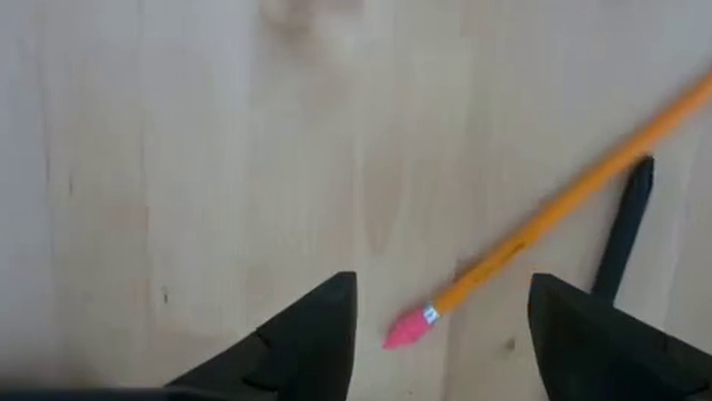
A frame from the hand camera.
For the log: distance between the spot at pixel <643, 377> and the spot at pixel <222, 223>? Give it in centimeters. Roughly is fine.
19 centimetres
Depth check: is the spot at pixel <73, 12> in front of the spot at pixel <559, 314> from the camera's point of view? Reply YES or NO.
NO
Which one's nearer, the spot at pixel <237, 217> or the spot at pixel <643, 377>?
the spot at pixel <643, 377>
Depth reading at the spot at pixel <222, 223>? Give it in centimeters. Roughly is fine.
23 centimetres
